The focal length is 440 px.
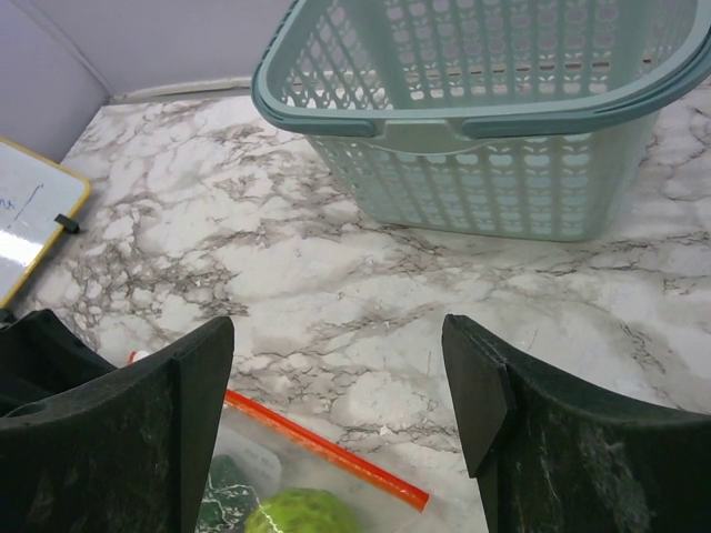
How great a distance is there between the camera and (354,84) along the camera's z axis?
1.408 feet

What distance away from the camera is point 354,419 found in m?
0.36

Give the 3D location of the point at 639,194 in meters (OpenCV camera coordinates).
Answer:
(0.236, -0.062, 0.362)

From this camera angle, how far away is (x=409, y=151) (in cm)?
28.9

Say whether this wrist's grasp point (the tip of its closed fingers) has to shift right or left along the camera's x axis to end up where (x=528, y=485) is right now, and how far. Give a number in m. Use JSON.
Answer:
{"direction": "right", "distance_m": 0.038}

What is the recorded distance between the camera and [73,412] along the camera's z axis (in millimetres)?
70

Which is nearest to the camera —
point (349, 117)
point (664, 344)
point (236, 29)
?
point (349, 117)

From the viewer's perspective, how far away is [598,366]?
31.3 cm

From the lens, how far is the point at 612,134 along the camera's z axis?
0.24 m

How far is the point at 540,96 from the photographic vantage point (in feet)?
1.39

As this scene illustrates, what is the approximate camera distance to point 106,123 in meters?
0.78

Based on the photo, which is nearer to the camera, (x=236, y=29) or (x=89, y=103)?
(x=236, y=29)

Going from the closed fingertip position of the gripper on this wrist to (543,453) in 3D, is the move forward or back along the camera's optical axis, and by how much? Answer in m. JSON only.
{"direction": "back", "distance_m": 0.077}

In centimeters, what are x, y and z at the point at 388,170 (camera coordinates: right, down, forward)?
(2.4, -7.5, 33.6)

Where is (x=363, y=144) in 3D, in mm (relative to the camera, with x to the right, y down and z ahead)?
(4, -89, 314)

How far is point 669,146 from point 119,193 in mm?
688

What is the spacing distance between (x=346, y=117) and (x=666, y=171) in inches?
11.02

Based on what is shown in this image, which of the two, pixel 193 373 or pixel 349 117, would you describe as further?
pixel 349 117

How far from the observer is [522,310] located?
0.35 metres

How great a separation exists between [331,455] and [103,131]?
0.73 meters

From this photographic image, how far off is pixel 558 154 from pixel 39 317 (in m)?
0.41

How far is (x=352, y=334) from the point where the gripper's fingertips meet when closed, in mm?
252

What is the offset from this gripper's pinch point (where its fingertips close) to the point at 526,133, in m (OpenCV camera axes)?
(0.099, -0.092, 0.088)

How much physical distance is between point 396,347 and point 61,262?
1.727ft

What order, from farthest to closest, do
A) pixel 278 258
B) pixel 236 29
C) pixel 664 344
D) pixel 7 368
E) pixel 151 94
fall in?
pixel 151 94 > pixel 236 29 > pixel 278 258 > pixel 7 368 > pixel 664 344

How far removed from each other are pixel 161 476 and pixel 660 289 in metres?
0.35

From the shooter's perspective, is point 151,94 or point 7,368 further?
point 151,94
